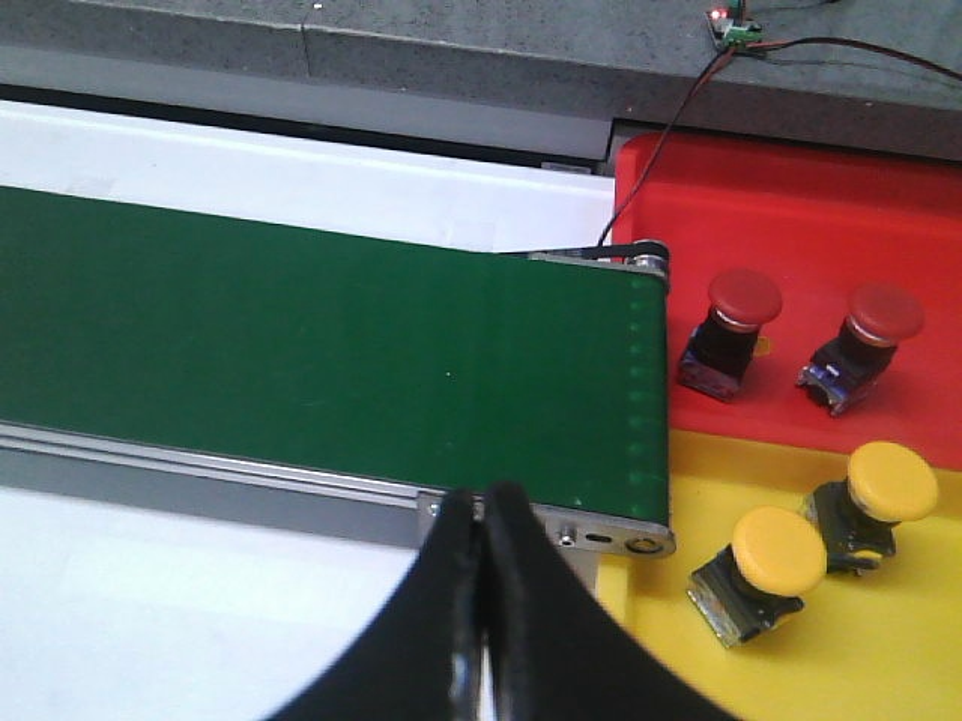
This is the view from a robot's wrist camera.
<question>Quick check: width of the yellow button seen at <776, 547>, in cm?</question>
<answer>Probably around 3.7 centimetres.</answer>
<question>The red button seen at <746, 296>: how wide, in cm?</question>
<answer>It measures about 3.6 centimetres.</answer>
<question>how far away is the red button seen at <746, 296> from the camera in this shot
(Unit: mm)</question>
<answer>Roughly 386 millimetres from the viewpoint.</answer>
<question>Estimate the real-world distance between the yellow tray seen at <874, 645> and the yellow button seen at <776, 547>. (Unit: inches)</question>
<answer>Around 4.0 inches.</answer>
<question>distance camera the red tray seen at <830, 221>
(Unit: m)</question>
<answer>It's about 0.537 metres away.</answer>
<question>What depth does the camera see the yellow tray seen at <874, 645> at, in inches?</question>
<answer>Roughly 13.8 inches from the viewpoint.</answer>
